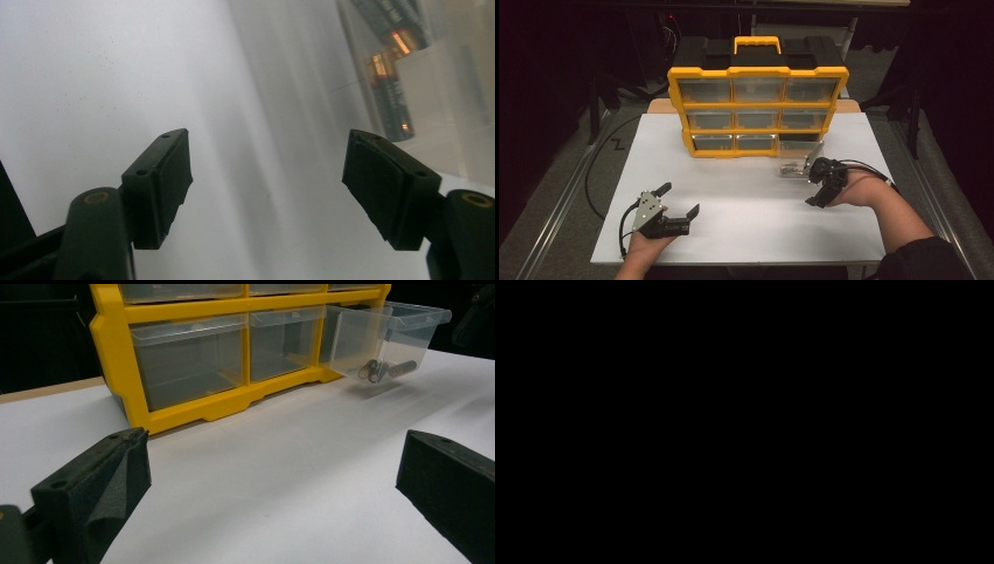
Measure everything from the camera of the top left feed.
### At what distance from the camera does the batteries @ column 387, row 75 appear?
Somewhere near 13.5 cm.

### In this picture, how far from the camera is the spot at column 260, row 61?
Roughly 16.5 cm.

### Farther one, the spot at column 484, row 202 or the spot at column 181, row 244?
The spot at column 181, row 244 is further.

